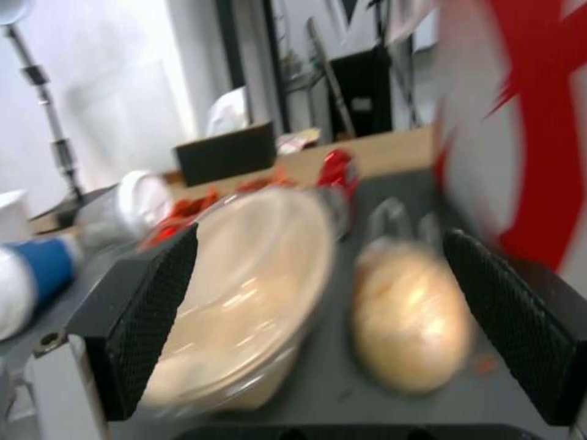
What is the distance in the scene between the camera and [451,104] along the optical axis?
0.293 meters

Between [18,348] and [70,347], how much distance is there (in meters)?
0.409

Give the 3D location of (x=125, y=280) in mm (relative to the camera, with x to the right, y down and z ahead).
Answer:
(-48, 13, 85)

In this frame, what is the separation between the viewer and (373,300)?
197mm

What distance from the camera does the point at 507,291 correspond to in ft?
0.285

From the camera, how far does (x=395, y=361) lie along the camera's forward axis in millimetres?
182

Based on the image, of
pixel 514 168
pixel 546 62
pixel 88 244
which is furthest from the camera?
pixel 88 244

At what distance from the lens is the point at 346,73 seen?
102.87 inches

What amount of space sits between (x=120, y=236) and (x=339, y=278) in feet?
1.271

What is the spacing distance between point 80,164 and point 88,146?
0.191 feet

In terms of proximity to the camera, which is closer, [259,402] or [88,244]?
[259,402]

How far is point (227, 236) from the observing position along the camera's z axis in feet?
0.894

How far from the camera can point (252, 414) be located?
205 mm

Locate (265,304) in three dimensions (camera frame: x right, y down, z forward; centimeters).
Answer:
(-1.8, 4.1, 19.4)

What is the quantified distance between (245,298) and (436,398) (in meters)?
0.128

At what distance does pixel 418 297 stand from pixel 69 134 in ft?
3.481

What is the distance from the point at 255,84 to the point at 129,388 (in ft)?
3.455

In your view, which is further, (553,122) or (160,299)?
(553,122)

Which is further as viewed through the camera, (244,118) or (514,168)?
(244,118)

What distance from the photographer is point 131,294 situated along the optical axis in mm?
80

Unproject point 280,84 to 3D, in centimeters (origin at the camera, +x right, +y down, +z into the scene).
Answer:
(-5.7, -45.2, 130.7)

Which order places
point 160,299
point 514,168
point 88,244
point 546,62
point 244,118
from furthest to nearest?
point 244,118 → point 88,244 → point 514,168 → point 546,62 → point 160,299

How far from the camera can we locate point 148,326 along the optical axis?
0.084 m
